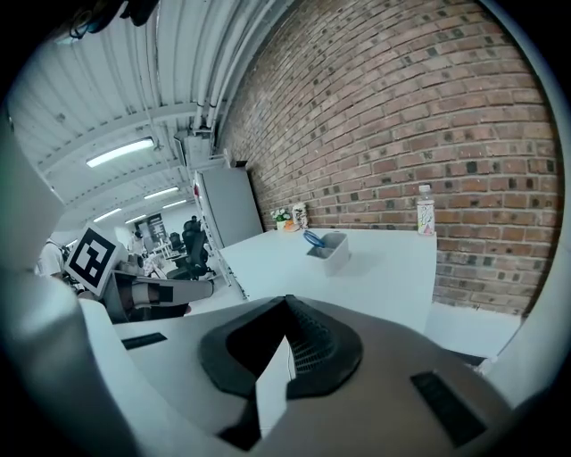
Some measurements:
how about the point at (195, 120), is it farther than 3 m from the camera
(Y/N)
Answer:
N
i need the depth for the point at (354, 223)
I need it in metres.
Answer:
0.70 m
Find the distance between the point at (186, 225) and the camera. I need it in metres.
Answer:
2.05 m
Give me the range from the camera to the point at (202, 220). I need it in metres.
Answer:
1.68 m
Which is the far one, the point at (330, 202) or the point at (207, 253)?
Answer:
the point at (207, 253)
What distance is the point at (383, 157) from the camera at (metres)?
Answer:
0.47 m
